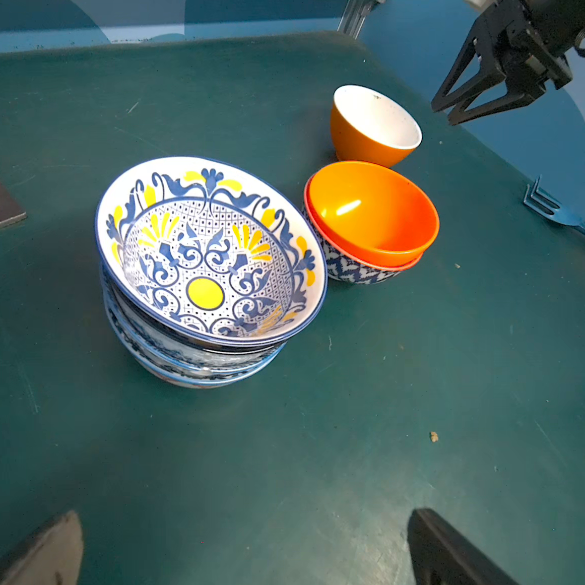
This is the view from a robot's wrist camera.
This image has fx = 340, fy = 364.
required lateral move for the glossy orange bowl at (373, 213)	right
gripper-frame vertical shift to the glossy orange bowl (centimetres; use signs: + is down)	-2.8
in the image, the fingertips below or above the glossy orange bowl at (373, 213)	below
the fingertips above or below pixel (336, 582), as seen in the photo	above
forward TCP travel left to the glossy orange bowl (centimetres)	26.2
